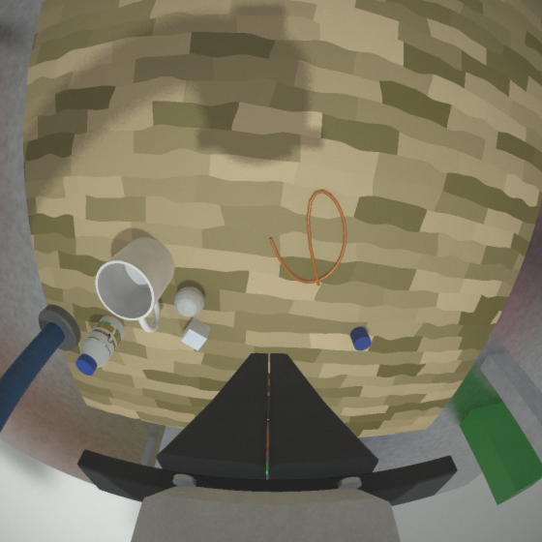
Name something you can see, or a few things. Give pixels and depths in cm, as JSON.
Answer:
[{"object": "block", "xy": [195, 334], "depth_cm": 36.5}, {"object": "ball", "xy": [189, 302], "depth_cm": 33.3}, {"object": "bottle", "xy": [100, 345], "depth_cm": 33.3}, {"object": "mug", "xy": [130, 285], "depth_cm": 34.6}, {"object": "cap", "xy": [360, 339], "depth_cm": 37.5}]

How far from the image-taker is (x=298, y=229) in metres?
0.334

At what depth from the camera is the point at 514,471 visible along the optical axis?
1258 mm

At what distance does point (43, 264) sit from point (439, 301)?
2.093 ft

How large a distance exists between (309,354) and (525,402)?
196.3cm

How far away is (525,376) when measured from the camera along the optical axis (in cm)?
140.2

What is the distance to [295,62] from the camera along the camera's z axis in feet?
0.816

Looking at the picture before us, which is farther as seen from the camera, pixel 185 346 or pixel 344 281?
pixel 185 346

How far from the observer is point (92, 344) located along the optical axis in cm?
32.6

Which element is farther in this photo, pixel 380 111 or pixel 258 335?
pixel 258 335

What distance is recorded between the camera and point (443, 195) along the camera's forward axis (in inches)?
12.28

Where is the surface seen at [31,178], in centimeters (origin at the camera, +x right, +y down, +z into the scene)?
(-35.3, -13.6, 28.9)

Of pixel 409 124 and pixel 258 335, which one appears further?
pixel 258 335

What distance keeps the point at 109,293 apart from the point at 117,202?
116 millimetres

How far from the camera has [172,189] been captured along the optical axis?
1.016ft

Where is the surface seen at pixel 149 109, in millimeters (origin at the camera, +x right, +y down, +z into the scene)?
(-142, -188, 267)

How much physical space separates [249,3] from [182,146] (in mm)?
194

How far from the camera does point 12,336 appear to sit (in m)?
1.578
